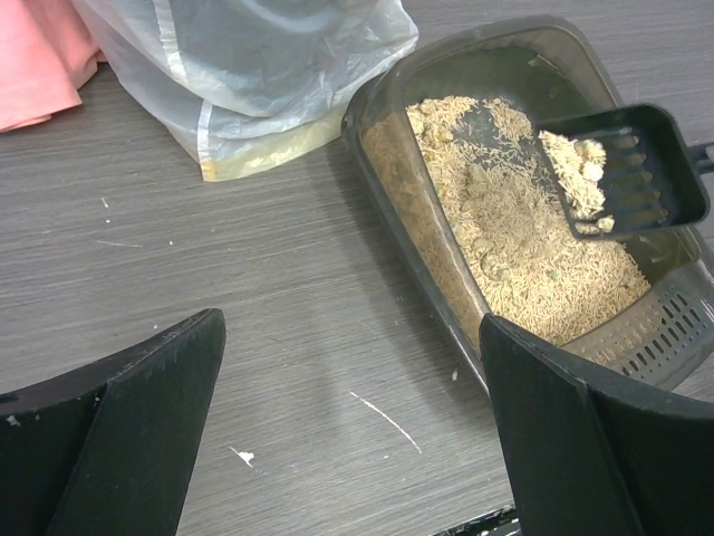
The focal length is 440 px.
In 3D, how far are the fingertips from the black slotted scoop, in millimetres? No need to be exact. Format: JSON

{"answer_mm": 290}

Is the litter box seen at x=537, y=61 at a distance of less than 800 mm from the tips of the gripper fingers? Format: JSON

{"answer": true}

